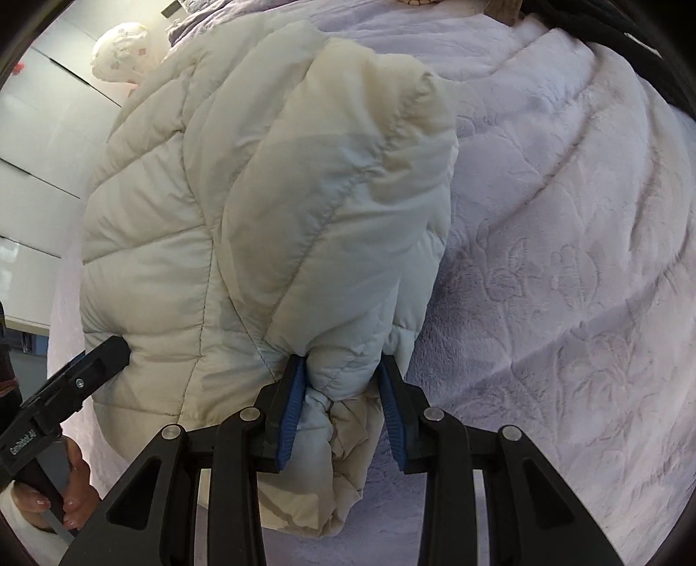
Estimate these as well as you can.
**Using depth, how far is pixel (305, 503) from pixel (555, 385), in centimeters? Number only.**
12

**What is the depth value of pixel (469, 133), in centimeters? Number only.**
13

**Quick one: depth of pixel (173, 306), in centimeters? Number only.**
10

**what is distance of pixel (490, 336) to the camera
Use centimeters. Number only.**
11

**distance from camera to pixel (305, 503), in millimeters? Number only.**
79

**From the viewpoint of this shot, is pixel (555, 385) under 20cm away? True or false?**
True

